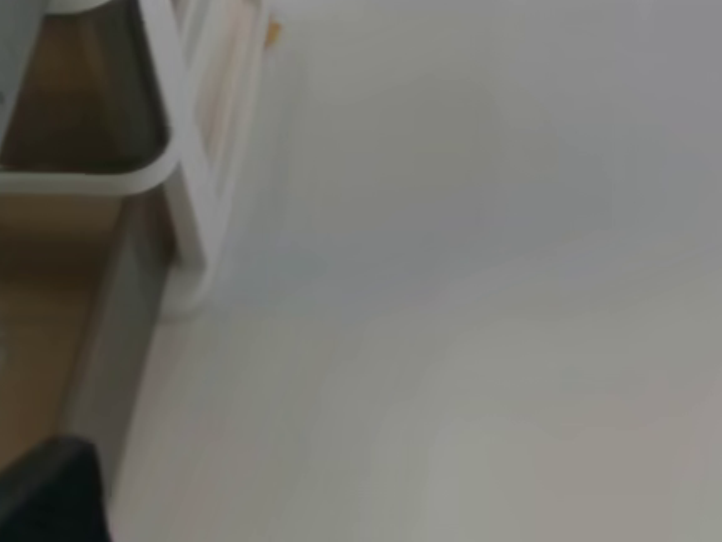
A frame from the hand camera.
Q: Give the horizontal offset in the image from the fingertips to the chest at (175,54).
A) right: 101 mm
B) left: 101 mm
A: B)
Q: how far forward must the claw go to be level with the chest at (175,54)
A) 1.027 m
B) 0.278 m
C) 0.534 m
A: B)
